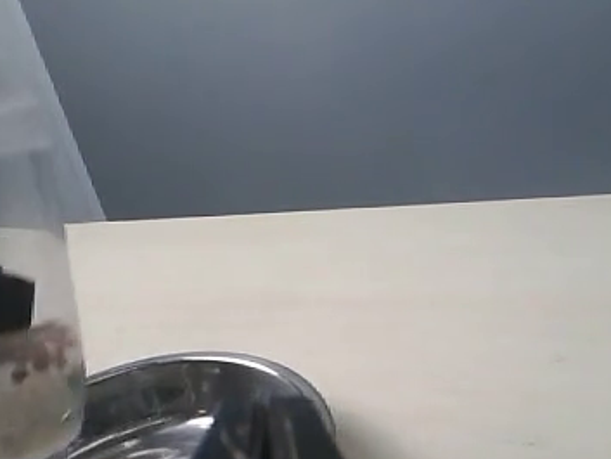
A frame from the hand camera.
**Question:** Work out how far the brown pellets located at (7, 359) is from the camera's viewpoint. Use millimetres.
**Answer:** Depth: 283mm.

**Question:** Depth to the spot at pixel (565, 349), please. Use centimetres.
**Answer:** Roughly 46.3cm from the viewpoint.

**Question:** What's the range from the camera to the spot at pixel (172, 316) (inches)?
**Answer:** The spot at pixel (172, 316) sits about 24.2in away.

